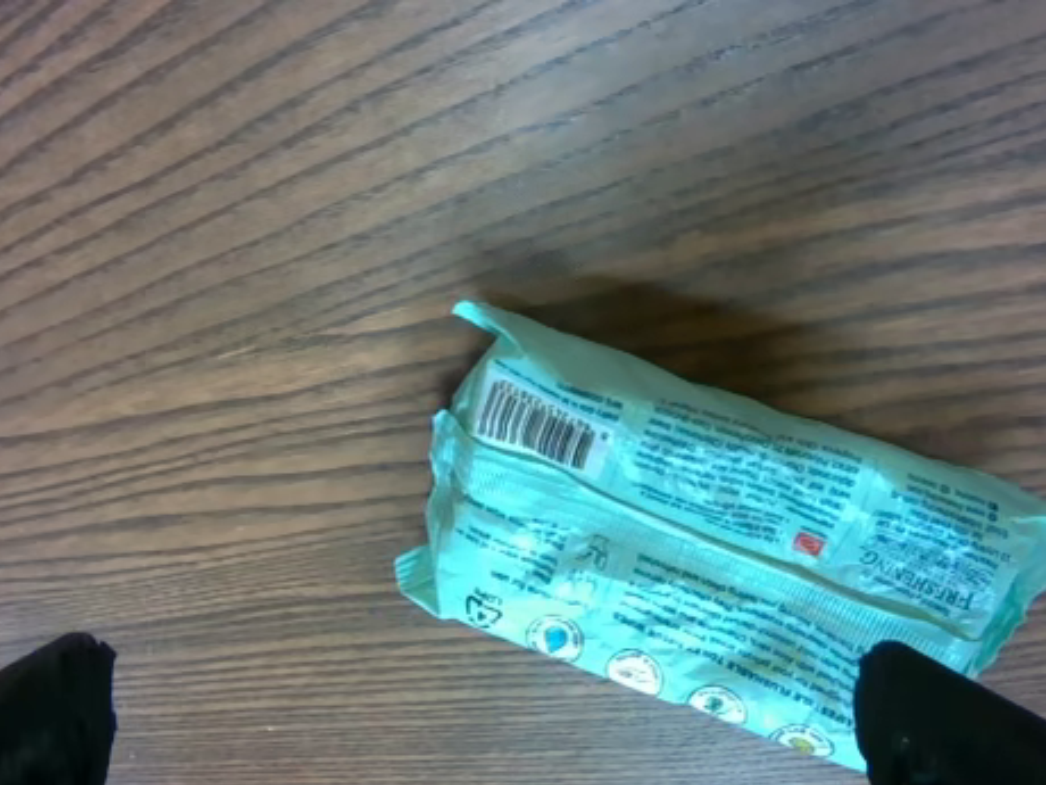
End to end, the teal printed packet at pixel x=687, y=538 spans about 0.119 meters.
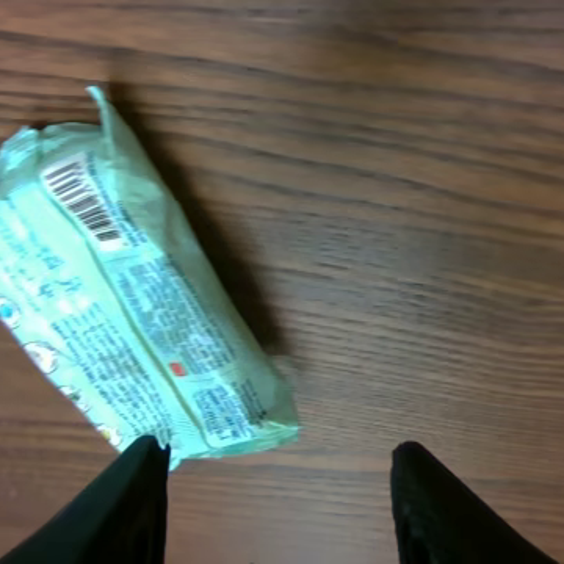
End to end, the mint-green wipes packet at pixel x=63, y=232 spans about 0.113 meters.
